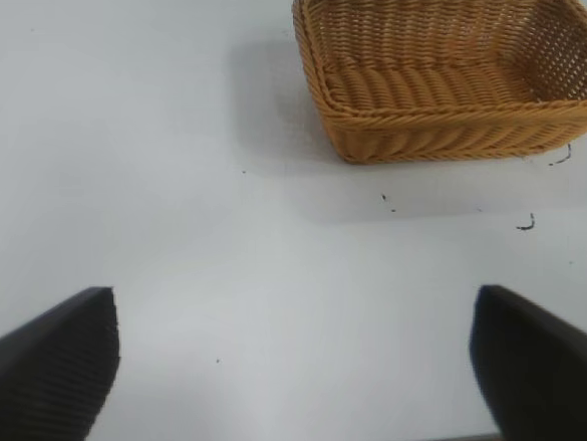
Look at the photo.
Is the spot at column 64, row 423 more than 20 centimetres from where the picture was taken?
No
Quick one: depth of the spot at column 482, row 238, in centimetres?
Roughly 36.8 centimetres
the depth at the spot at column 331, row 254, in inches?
Roughly 13.9 inches
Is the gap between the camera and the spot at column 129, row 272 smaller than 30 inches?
Yes
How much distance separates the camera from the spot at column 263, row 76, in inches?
Roughly 18.1 inches
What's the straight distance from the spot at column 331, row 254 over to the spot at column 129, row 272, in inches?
Roughly 5.2 inches
